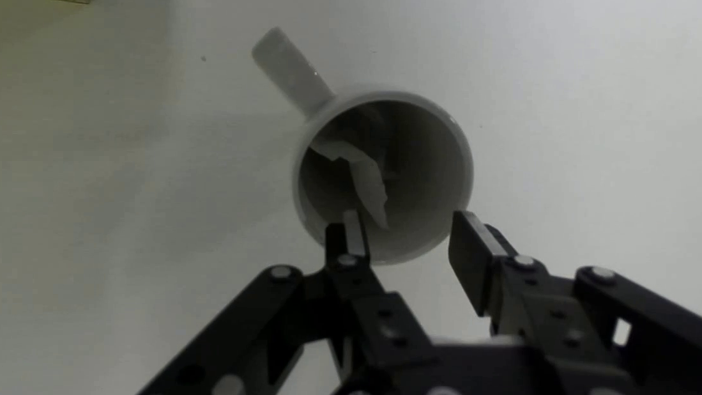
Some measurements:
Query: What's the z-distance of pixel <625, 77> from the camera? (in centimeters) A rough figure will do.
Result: 28 cm.
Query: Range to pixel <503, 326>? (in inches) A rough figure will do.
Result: 5 in.
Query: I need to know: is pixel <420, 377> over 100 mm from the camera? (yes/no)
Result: No.
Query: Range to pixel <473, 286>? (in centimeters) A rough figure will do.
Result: 16 cm.
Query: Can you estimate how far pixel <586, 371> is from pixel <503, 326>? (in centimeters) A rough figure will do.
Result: 5 cm.
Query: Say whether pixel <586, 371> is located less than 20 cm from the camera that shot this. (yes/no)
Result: Yes.
